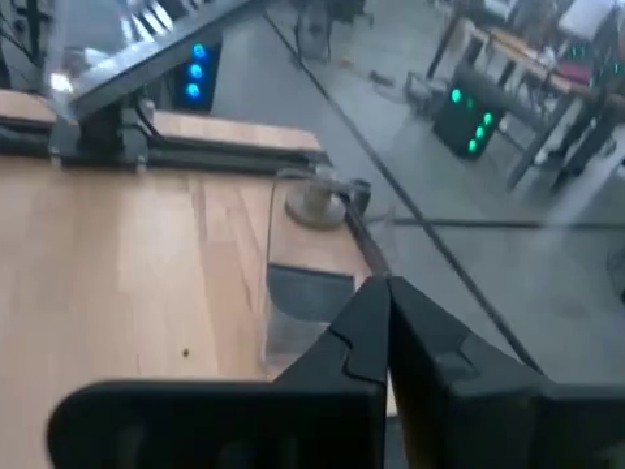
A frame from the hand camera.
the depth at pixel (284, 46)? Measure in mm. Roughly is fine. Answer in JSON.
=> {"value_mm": 4389}
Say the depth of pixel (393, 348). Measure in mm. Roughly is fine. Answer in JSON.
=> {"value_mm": 85}
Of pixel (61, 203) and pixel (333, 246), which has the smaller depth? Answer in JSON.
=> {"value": "pixel (61, 203)"}
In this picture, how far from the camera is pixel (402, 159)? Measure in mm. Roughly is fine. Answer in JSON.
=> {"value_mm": 3137}
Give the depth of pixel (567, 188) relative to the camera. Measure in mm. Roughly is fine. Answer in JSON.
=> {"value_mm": 3736}
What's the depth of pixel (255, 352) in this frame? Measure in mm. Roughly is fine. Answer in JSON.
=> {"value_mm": 458}
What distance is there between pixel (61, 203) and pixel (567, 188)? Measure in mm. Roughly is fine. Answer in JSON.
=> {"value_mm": 4187}
